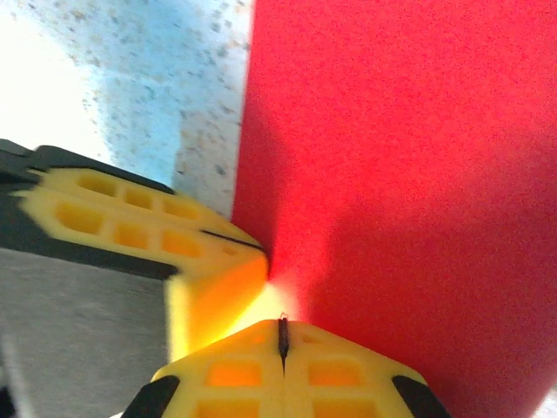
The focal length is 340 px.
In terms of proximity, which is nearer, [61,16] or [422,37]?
[422,37]

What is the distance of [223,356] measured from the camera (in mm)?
71

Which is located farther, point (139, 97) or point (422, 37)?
point (139, 97)

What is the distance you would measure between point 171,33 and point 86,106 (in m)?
0.065

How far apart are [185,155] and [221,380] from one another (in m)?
0.075

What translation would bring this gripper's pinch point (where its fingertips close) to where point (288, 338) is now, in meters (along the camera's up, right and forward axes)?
(0.006, 0.001, -0.015)

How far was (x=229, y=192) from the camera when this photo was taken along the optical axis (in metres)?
0.111

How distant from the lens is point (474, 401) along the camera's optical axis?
0.081 metres

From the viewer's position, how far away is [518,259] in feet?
0.225

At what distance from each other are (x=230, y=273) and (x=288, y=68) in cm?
5.4

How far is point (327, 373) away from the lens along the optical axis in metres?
0.072

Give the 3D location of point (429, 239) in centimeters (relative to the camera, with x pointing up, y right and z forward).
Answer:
(-0.6, 3.4, 7.8)

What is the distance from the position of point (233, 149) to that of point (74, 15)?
96 mm

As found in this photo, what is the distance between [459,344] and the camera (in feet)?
0.262

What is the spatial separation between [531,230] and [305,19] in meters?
0.067

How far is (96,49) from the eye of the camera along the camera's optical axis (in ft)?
0.436

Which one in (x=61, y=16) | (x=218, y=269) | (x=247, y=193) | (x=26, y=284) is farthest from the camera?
(x=61, y=16)

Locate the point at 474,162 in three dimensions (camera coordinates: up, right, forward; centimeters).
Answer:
(1.0, 3.9, 6.8)

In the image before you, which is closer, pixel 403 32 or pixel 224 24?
pixel 403 32

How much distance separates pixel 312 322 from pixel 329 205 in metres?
0.038

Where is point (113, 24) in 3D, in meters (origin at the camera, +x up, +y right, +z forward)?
(0.068, -0.061, 0.123)

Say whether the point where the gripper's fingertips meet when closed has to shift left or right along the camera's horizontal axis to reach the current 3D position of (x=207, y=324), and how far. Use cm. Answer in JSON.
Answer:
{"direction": "left", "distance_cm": 1.9}

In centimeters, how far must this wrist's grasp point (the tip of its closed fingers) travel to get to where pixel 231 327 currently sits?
1.6

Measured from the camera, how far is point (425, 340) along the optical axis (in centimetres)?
8.4

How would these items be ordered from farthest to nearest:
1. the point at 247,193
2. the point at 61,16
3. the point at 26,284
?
the point at 61,16 → the point at 247,193 → the point at 26,284

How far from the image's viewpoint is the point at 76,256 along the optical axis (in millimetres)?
63

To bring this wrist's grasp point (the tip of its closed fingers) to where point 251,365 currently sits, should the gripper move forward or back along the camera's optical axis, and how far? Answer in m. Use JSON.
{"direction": "back", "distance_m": 0.023}
